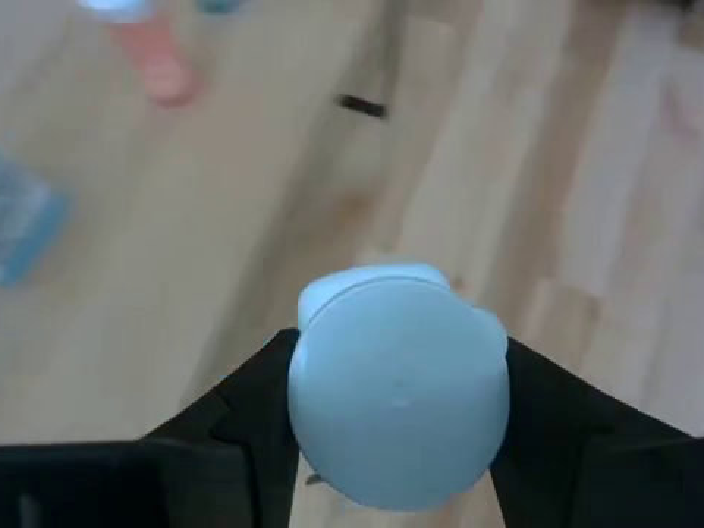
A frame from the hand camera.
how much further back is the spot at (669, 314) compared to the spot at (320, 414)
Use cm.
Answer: 26.6
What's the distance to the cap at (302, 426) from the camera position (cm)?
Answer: 8.0
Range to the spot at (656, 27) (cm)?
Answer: 41.3
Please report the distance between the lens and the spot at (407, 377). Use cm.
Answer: 8.0
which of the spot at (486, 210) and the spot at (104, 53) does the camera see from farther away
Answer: spot at (486, 210)
